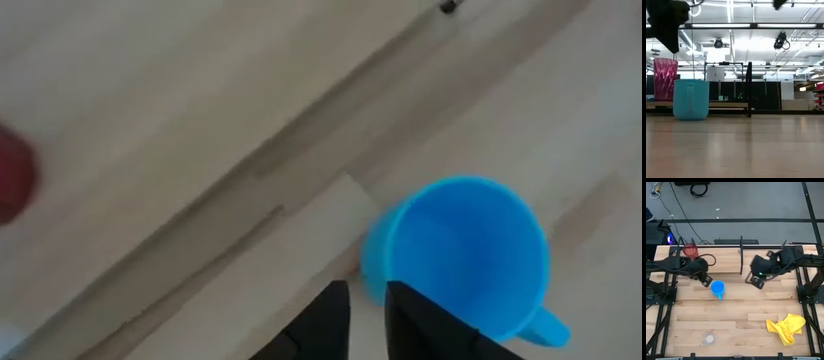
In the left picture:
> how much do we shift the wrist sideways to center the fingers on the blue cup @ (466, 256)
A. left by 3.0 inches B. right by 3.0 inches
B.
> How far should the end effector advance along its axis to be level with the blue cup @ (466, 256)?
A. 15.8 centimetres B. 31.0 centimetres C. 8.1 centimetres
A.
